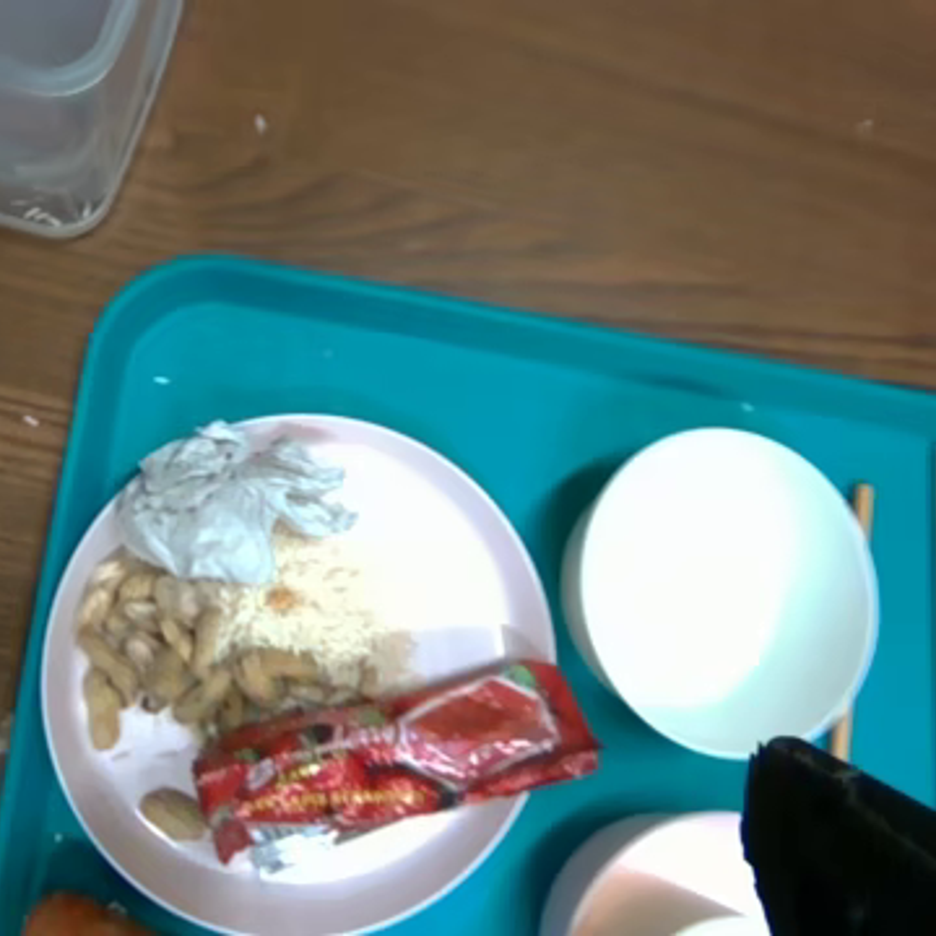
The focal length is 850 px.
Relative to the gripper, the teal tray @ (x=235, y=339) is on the left.
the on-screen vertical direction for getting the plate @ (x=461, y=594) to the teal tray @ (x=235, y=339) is up
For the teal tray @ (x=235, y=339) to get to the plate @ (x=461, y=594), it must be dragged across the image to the right.
